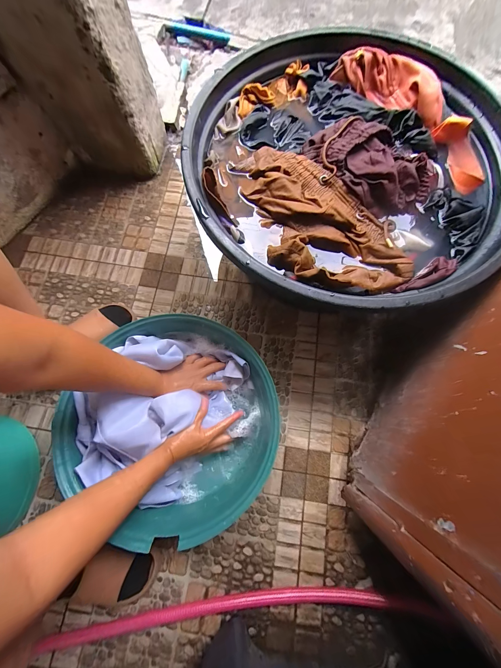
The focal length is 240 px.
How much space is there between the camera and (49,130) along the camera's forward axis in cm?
57.9

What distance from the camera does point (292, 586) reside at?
0.436 m

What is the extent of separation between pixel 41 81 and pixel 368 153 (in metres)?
0.662

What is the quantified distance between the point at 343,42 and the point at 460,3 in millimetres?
914

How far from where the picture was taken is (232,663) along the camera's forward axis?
13.80 inches

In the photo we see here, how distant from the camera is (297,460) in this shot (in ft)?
1.644

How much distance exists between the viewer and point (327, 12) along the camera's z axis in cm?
82.2

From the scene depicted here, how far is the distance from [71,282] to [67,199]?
9.85 inches

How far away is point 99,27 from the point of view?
0.416 m

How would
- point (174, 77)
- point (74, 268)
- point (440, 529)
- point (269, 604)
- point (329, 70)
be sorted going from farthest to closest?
point (174, 77), point (74, 268), point (329, 70), point (269, 604), point (440, 529)

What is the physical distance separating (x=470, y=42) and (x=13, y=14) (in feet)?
4.144

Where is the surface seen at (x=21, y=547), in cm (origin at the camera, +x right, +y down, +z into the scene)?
(-22.7, 21.2, 24.2)

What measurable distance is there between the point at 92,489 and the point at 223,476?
234 millimetres

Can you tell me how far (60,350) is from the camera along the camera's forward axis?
0.267 metres

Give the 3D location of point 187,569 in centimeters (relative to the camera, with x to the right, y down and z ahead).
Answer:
(-11.6, 43.2, 44.7)

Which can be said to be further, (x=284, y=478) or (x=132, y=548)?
(x=284, y=478)

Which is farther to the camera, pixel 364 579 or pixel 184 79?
pixel 184 79

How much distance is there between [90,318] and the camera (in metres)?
0.530

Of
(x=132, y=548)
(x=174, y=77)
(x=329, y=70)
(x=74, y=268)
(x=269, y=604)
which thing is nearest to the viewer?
(x=132, y=548)

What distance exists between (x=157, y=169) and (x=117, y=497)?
0.771m

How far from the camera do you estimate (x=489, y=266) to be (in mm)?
345

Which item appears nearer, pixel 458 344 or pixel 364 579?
pixel 458 344

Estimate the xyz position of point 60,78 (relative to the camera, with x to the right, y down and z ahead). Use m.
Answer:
(-0.379, -0.512, 0.488)
